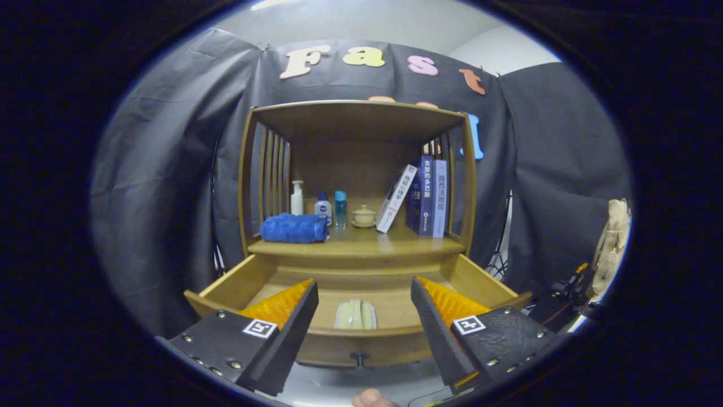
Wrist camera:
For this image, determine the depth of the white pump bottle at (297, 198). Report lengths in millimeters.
611 millimeters
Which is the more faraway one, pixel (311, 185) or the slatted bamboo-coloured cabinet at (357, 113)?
pixel (311, 185)
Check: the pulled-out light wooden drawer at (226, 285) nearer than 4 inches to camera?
no
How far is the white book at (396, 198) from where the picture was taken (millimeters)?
555 millimeters
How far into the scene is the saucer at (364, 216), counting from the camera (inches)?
24.2 inches
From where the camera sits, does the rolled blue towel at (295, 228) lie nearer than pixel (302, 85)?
yes
